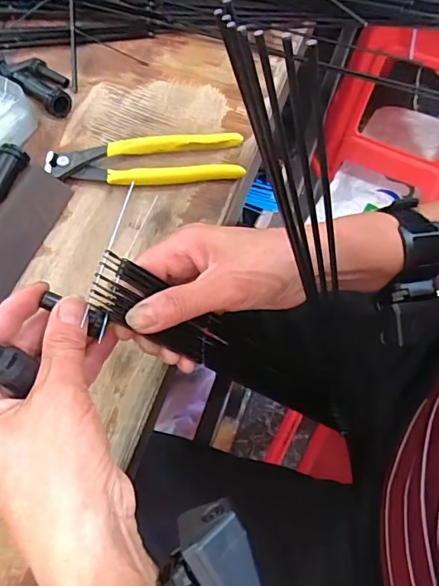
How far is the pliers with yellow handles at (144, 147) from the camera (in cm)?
41.2
